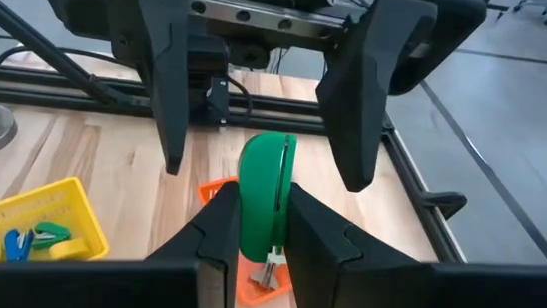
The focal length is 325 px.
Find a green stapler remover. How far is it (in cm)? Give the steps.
Position in the image: (265, 198)
Edge pixels: (254, 261), (270, 132)
Size in the image = √((270 - 254)² + (261 - 132)²) = 130 px
Physical size ≈ 3.9 cm
Depth = focal length × physical size / size in the image = 325 × 3.9 / 130 = 9.8 cm
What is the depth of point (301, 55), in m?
2.577
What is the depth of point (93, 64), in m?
0.632
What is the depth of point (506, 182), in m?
1.891
